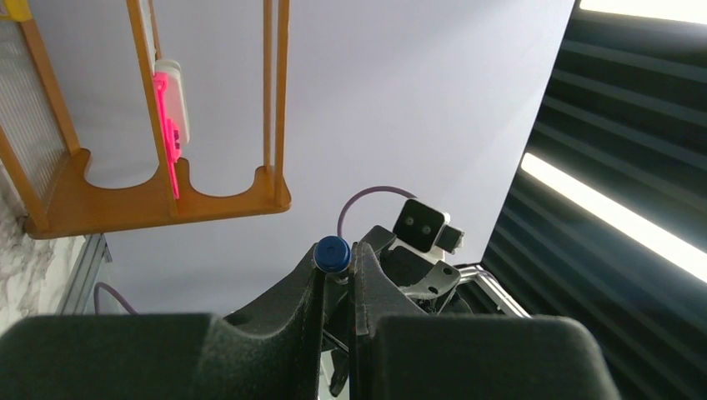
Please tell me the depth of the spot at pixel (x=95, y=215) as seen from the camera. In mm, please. 452 millimeters
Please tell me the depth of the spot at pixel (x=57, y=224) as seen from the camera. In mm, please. 424 millimeters
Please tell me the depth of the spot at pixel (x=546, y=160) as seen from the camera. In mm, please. 2604 millimeters
